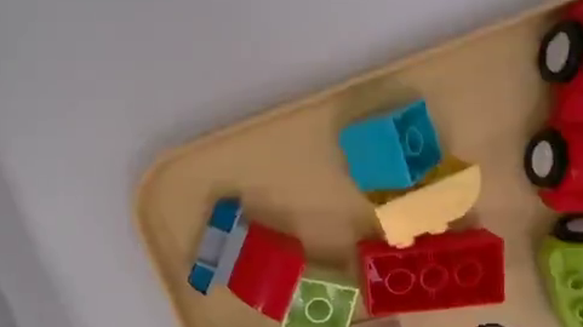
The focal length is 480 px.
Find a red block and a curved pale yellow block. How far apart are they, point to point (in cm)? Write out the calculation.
Red block: pixel (453, 268), depth ~ 23.0 cm
Curved pale yellow block: pixel (443, 198), depth ~ 21.1 cm
Offset across the image ~ 3.7 cm
Depth offset = 23.0 - 21.1 = 1.9 cm
Distance = sqrt(offset across the image**2 + depth offset**2) = sqrt(3.7**2 + 1.9**2) = 4.2 cm
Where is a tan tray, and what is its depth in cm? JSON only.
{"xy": [278, 159], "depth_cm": 24.3}
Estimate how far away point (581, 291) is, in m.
0.227
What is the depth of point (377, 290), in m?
0.234
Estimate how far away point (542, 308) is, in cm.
25.4
